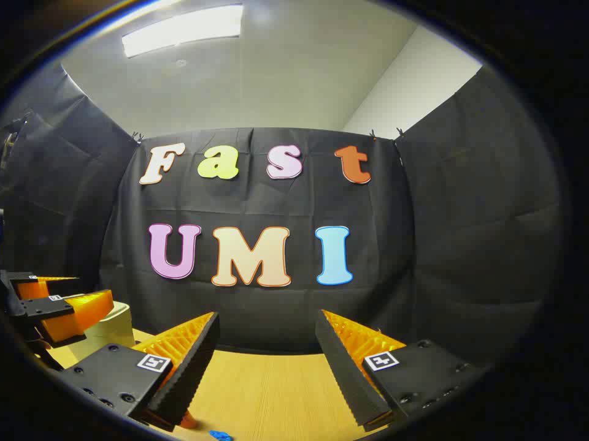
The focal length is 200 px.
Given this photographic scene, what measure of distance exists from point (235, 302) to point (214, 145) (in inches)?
38.81

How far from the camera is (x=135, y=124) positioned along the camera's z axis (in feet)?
5.00

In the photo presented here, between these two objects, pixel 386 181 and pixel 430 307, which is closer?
pixel 430 307

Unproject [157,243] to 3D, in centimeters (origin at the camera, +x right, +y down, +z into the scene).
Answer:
(-65.8, 11.2, 81.3)

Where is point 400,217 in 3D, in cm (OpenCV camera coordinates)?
(55.8, -3.1, 96.0)

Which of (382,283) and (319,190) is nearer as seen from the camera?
(382,283)

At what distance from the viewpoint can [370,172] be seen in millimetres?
1056

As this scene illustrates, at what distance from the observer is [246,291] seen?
0.78m

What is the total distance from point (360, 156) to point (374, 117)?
957mm

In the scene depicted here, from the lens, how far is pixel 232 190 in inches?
37.69

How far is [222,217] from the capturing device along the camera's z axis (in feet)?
2.94

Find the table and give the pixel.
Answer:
(269, 392)

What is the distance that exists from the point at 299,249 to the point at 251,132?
841 millimetres

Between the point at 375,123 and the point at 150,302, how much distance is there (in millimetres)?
2269

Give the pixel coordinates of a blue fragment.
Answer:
[220,435]

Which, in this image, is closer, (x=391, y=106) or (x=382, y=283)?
(x=382, y=283)

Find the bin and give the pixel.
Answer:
(113, 327)

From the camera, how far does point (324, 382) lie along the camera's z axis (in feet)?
1.40

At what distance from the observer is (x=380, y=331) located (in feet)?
2.52

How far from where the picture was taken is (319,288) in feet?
2.63
